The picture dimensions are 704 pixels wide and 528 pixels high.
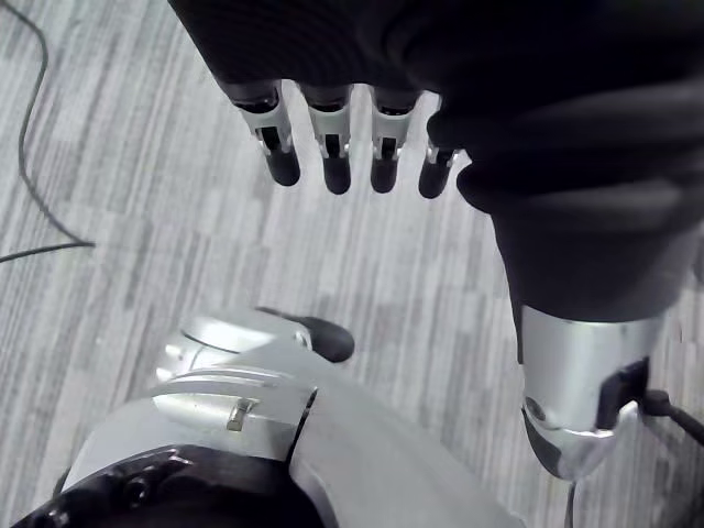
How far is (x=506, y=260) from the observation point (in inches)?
3.81

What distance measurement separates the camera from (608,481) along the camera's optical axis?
780mm

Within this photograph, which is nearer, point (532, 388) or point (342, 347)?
point (532, 388)

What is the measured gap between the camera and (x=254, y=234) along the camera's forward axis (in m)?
0.614

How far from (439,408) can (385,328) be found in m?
0.206

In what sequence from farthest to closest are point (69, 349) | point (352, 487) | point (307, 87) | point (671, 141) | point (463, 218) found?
point (463, 218), point (69, 349), point (352, 487), point (307, 87), point (671, 141)

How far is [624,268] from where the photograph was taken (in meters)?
0.089

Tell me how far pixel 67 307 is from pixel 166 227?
0.652 feet

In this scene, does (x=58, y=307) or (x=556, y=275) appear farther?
(x=58, y=307)

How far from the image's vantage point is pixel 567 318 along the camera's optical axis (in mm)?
103

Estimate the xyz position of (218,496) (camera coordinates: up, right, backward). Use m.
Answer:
(-0.099, -0.063, -0.147)

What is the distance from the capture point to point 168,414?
18.7 cm

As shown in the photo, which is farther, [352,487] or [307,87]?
[352,487]

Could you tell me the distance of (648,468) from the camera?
0.814 metres

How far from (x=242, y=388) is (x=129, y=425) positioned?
6.2cm

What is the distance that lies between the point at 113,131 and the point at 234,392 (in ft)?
1.958

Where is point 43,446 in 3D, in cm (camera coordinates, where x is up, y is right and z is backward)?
(-27.4, -50.4, -51.6)

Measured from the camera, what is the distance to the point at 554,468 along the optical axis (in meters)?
0.188

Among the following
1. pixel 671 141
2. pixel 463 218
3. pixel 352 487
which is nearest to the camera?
pixel 671 141

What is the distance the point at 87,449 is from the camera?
0.615 ft

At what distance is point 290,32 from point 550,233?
7.5 centimetres

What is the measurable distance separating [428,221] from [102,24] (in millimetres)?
693

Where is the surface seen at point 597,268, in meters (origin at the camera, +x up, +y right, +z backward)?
(0.001, 0.057, -0.080)
